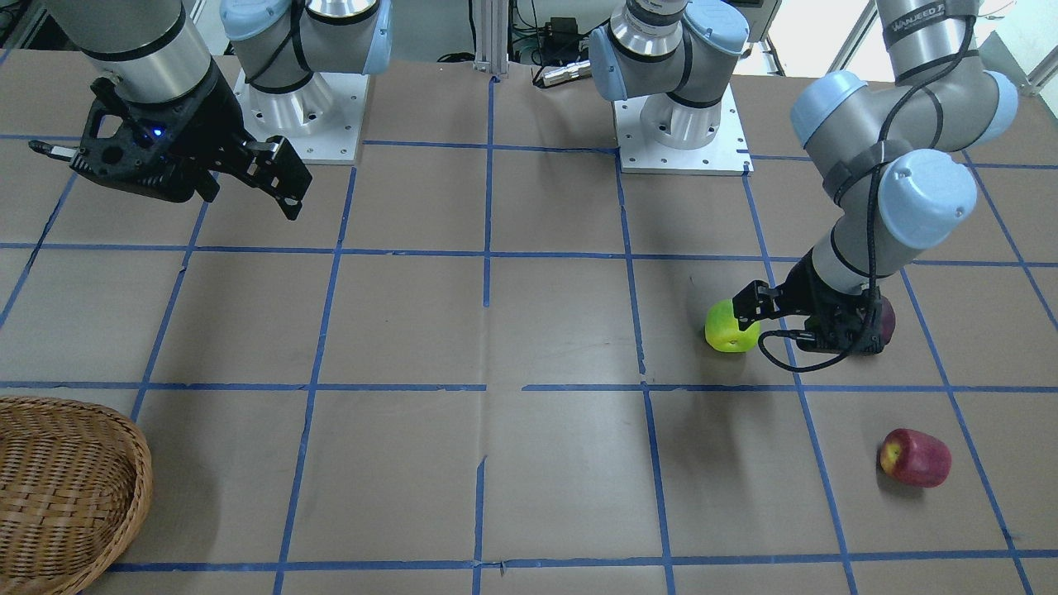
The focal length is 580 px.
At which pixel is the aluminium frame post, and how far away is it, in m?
(491, 15), 1.090 m
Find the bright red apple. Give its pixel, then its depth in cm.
(914, 457), 76.2 cm
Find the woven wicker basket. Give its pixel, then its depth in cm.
(77, 478), 74.3 cm
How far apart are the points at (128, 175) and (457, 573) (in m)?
0.566
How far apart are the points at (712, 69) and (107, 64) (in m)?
0.848
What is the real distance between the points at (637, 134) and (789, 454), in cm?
63.0
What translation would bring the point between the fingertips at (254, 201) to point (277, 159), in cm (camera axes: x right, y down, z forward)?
6.6, -2.0, -9.6
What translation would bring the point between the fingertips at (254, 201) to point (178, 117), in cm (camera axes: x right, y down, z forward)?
1.7, -3.7, -15.5
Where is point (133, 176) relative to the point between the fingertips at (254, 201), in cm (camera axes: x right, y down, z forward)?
-0.1, 1.3, -17.9
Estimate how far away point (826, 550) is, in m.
0.761
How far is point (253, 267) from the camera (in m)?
0.938
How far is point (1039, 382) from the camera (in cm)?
90.0
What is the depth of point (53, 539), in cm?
70.7
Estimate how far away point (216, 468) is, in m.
0.774
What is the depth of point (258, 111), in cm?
104.4
